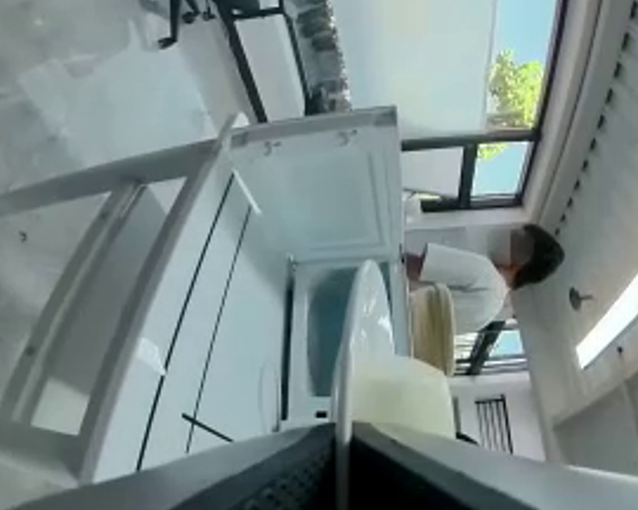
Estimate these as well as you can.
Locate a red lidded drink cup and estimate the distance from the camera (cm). Not found.
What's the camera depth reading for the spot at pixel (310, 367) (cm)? 70.9
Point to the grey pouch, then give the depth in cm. Not in this picture.
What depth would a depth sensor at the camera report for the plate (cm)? 10.3
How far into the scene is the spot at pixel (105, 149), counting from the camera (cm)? 120.9
